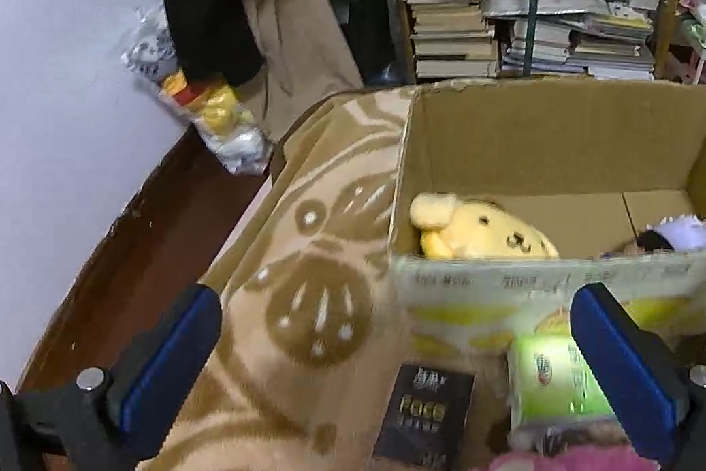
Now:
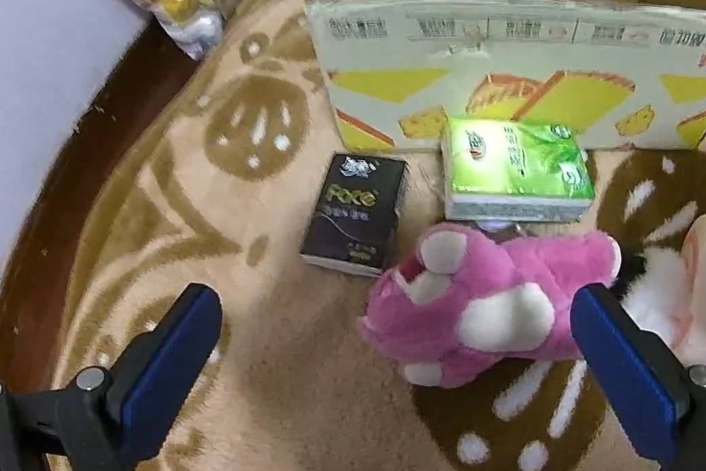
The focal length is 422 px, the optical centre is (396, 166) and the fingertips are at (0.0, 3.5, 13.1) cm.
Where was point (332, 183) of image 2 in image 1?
[403, 394]
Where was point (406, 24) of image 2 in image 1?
[489, 281]
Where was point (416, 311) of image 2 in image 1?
out of view
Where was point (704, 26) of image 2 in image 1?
out of view
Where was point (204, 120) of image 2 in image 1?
[264, 298]
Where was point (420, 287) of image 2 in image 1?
out of view
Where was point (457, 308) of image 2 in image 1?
out of view
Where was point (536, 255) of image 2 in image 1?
[591, 470]
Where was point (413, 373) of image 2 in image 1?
out of view
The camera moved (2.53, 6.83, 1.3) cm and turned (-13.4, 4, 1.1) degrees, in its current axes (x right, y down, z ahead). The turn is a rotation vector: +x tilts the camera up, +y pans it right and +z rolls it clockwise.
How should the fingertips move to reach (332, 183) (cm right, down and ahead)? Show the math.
Match in image 1: (403, 394)
Lens distortion: too large to triangulate
Depth by eye ≈ 22.9 cm
Right of the camera = (x - centre x) · depth / focal length = (332 - 396) · 22.9 / 422 = -3.5 cm
Down from the camera = (y - centre y) · depth / focal length = (183 - 166) · 22.9 / 422 = 0.9 cm
Offset = (right, down, depth) - fingertips = (-3.5, 0.9, 22.9) - (0.0, 3.5, 13.1) = (-3.5, -2.6, 9.8) cm
Would closing now pinch that exact spot? no
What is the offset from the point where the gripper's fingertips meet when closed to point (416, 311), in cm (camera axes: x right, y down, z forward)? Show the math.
Match in image 1: out of view, so can't triangulate
Depth by eye ≈ 16.6 cm
Right of the camera ≈ 0.8 cm
Down from the camera ≈ 5.9 cm
Offset = (right, down, depth) - fingertips = (0.8, 5.9, 16.6) - (0.0, 3.5, 13.1) = (0.8, 2.4, 3.5) cm
Would closing now pinch that exact spot? no
